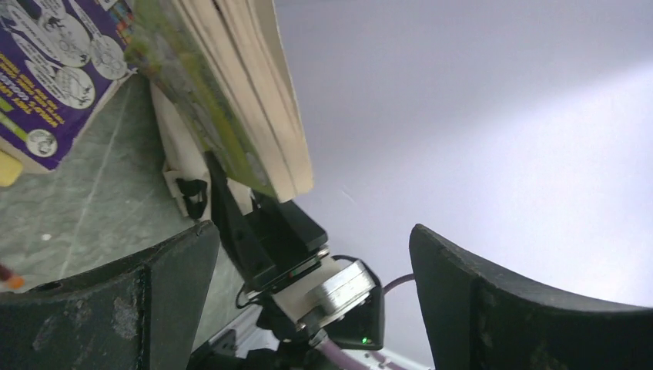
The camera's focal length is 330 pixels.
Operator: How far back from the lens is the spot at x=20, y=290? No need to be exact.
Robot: approximately 28 centimetres
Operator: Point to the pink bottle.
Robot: I'd need a view that shows the pink bottle, and this one doesn't.
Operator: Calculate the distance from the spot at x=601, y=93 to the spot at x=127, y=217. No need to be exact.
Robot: approximately 87 centimetres
